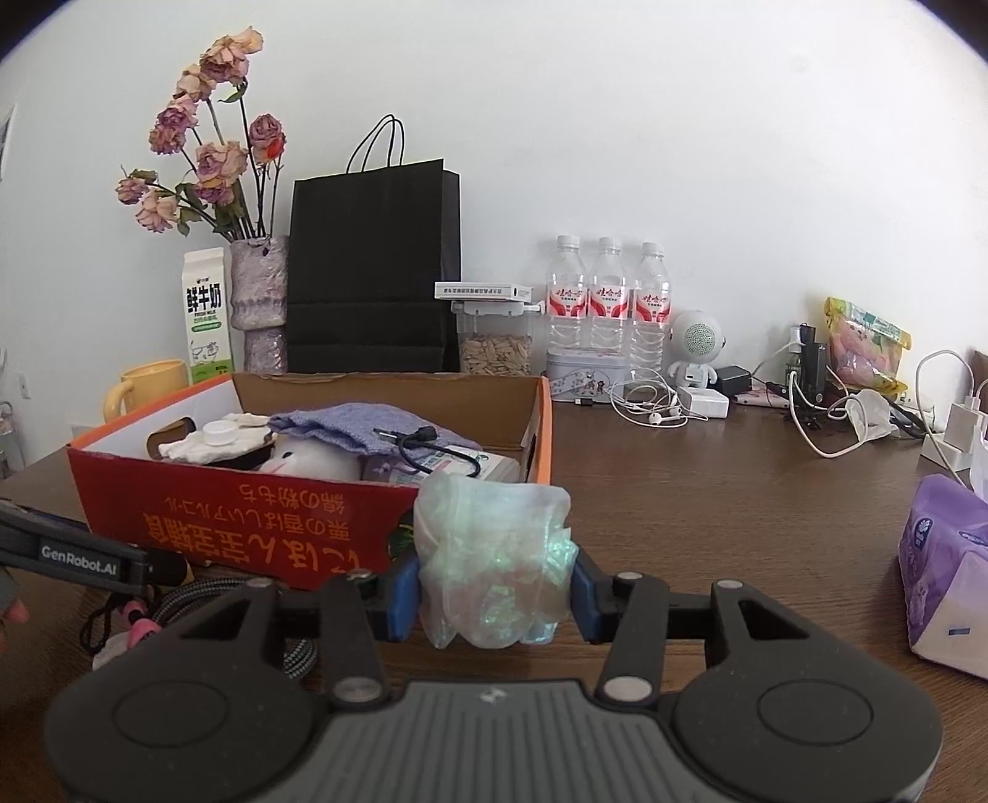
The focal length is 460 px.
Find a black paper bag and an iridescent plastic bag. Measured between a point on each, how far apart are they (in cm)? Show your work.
Black paper bag: at (377, 272), depth ≈ 58.7 cm
Iridescent plastic bag: at (494, 556), depth ≈ 11.8 cm
Gap in the image plane ≈ 31.2 cm
Depth gap = 58.7 − 11.8 = 46.9 cm
Distance = √(gap in the image plane² + depth gap²) = √(31.2² + 46.9²) = 56.3 cm
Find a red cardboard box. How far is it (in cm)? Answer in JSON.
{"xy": [247, 525], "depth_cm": 20.7}
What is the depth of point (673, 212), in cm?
59.3
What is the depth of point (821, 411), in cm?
53.8
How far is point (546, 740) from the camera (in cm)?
4.5
